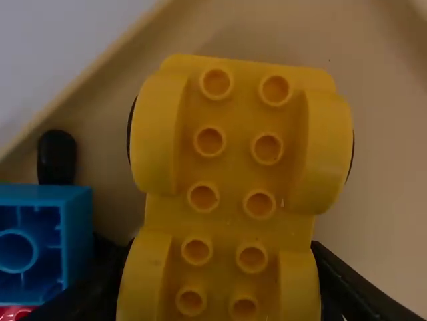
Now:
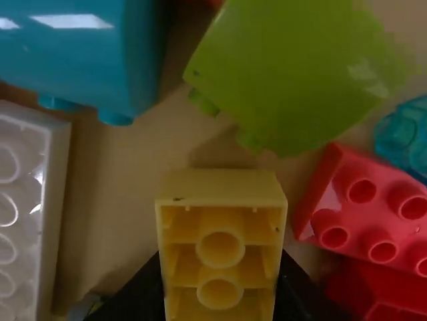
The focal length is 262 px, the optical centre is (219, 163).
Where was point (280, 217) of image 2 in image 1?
moved
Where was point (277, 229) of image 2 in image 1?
moved
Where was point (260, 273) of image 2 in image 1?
moved
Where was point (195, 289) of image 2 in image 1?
out of view
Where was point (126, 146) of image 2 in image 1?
out of view
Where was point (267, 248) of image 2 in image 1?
on the gripper
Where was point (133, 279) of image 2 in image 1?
on the gripper
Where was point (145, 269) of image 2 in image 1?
on the gripper
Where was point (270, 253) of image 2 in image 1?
on the gripper
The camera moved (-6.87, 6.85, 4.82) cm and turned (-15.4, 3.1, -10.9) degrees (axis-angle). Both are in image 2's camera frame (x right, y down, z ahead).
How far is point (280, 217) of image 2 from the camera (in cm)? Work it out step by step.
Match in image 1: it moved, so can't triangulate
Estimated depth ≈ 6.6 cm
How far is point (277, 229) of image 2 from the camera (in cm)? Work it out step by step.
Match in image 1: it moved, so can't triangulate
Estimated depth ≈ 6.8 cm
